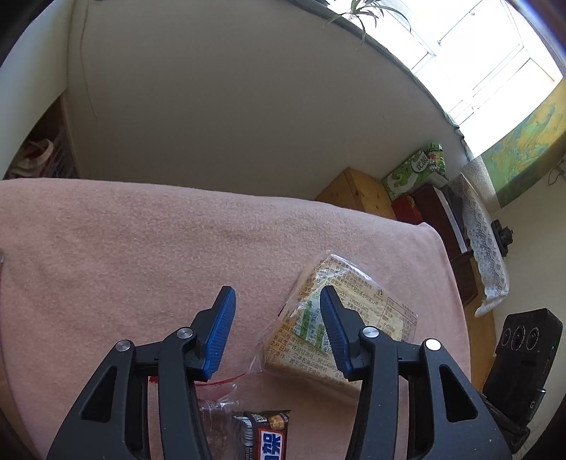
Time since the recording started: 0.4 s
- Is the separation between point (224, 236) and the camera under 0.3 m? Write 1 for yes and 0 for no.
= 1
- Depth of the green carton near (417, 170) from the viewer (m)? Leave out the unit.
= 0.70
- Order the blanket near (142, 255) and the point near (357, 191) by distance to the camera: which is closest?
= blanket
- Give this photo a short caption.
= Gripper above a pink cloth with wrapped items
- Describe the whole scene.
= Black gripper fingers with blue tips reach over a surface covered in pink fabric. A clear-wrapped item with printed text lies on the fabric, with a dark and orange wrapper near the bottom edge. Behind it are a pale wall, a bright window, a green packet and some wooden furniture.
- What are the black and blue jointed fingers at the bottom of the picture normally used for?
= They are used to grip and pick up objects.
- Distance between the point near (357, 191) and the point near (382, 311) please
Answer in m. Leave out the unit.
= 0.65
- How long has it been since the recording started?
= It has been 0.4 s since the recording started.
